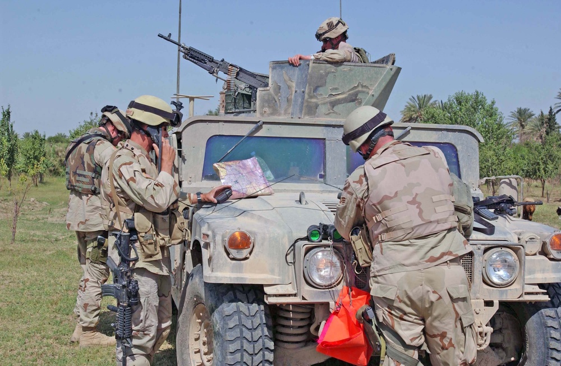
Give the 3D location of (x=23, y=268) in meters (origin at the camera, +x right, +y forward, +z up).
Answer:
(-3.57, 8.66, -1.18)

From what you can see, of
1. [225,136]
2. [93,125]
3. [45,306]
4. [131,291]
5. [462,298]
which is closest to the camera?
[462,298]

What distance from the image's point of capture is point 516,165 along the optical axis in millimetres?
30172

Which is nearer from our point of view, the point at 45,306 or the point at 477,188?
the point at 477,188

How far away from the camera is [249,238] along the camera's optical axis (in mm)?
3396

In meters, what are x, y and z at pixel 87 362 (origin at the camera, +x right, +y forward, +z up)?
(-1.54, 4.97, -1.43)

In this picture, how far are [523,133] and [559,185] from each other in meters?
21.1

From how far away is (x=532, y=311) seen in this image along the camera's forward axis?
3.71 metres

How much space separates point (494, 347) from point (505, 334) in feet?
0.39

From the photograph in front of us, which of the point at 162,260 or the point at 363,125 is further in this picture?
the point at 162,260

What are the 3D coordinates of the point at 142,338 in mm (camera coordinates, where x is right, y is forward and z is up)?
(-838, 3793, -947)

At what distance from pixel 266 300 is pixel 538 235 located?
1658 mm

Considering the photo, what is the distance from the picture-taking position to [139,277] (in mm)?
3797

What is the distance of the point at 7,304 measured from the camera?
6.64 meters

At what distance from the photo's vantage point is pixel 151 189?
11.9 ft

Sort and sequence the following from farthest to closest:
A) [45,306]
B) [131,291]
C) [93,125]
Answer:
1. [93,125]
2. [45,306]
3. [131,291]

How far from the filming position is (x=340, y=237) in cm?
337

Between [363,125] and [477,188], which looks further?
[477,188]

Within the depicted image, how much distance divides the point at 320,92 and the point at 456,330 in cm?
283

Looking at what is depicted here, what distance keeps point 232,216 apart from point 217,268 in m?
0.45

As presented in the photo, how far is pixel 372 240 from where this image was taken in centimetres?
318

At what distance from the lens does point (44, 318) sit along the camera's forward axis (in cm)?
618

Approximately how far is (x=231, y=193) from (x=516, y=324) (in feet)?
6.46
